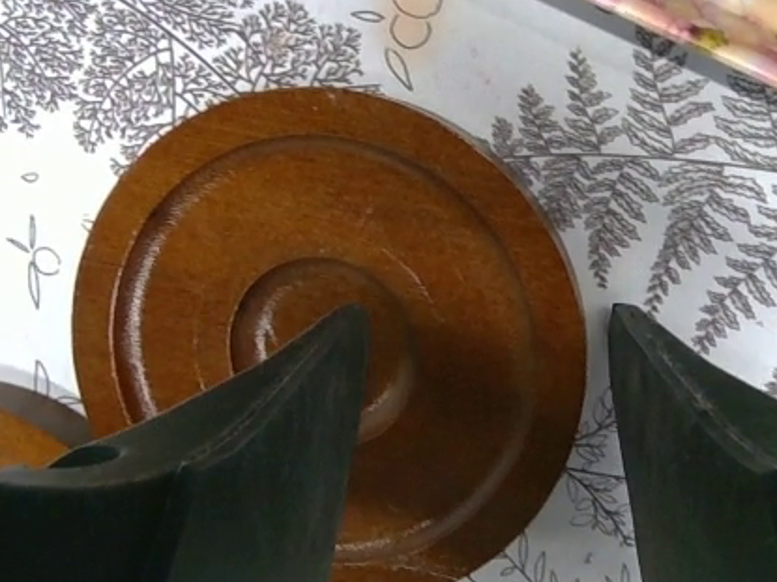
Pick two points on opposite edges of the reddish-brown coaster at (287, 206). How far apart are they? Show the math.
True size ≈ 10.7 cm
Edges: (122, 176), (557, 479)
Apparent size = √((557 - 122)² + (479 - 176)²) = 530 px
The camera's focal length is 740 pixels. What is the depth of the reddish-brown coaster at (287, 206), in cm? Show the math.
Distance from the camera = focal length · true size / apparent size = 740 · 10.7 / 530 = 14.9 cm
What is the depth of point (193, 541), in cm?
6.6
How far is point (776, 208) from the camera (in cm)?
14.6
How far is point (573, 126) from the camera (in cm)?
14.9
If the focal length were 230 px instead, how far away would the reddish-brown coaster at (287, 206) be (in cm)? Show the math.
Distance from the camera = focal length · true size / apparent size = 230 · 10.7 / 530 = 4.6 cm
